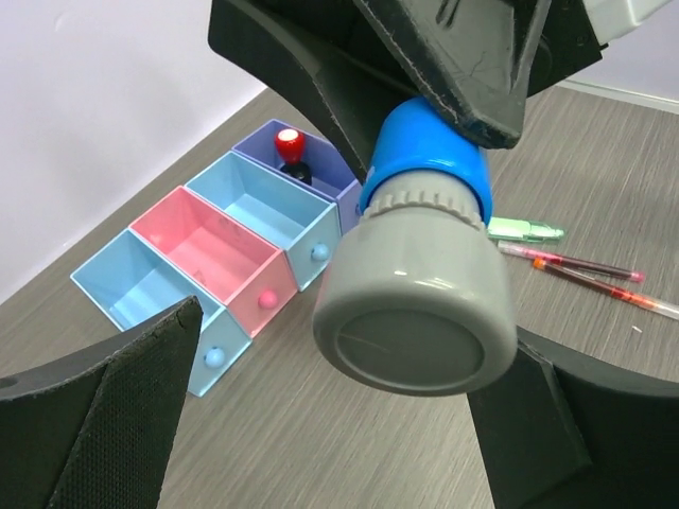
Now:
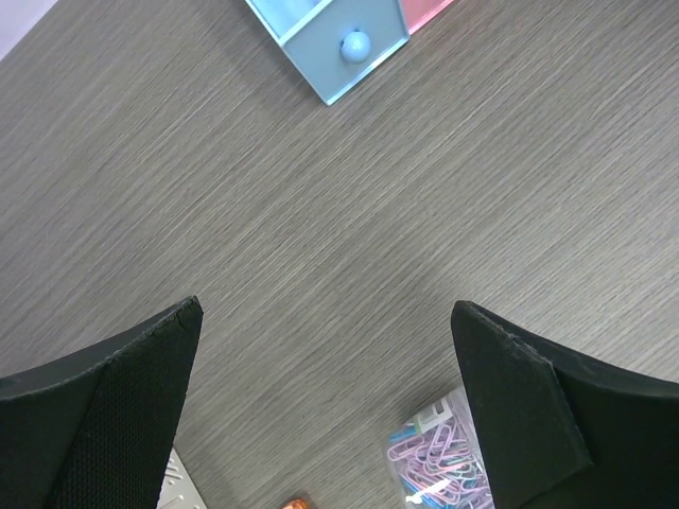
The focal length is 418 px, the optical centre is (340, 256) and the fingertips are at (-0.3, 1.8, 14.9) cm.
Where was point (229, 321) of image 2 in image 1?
out of view
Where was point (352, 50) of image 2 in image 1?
[212, 361]
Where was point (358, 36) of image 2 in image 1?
[215, 351]
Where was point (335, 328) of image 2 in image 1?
out of view
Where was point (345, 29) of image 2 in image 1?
[206, 349]
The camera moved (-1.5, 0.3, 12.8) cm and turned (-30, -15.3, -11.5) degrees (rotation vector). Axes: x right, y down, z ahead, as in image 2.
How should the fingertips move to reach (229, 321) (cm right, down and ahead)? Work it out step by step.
Match in image 1: out of view, so can't triangulate
Estimated depth ≈ 29.5 cm
Right of the camera = (x − centre x) × depth ÷ focal length = (229 − 340) × 29.5 ÷ 418 = -7.8 cm
Down from the camera = (y − centre y) × depth ÷ focal length = (321 − 256) × 29.5 ÷ 418 = 4.6 cm
From the fingertips = (right, down, depth) − fingertips = (-7.8, 4.6, 29.5) − (-0.3, 1.8, 14.9) = (-7.5, 2.8, 14.6) cm
If I closed now, would that point be between the fingertips? no
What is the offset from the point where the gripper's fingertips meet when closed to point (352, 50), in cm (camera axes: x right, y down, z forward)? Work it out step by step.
Match in image 1: (212, 361)
Lens distortion: small
Without the rotation = (212, 361) rotated by (30, 15.3, 11.5) degrees = (332, 121)
Parallax in y = 121 − 50 = 71 px
Pixels from centre = 121 − 256 = -135 px
Depth = (focal length × move down − pixels from centre × move ahead) ÷ parallax = (418 × 0.3 − (-135) × 12.8) ÷ 71 = (125.4 − (-1728)) ÷ 71 = 1853.4 ÷ 71 = 26.1 cm
Right of the camera ≈ 0.8 cm
Down from the camera ≈ -13.1 cm
From the fingertips = (right, down, depth) − fingertips = (0.8, -13.1, 26.1) − (-0.3, 1.8, 14.9) = (1.1, -14.9, 11.2) cm
If I closed now, would that point be between the fingertips? no
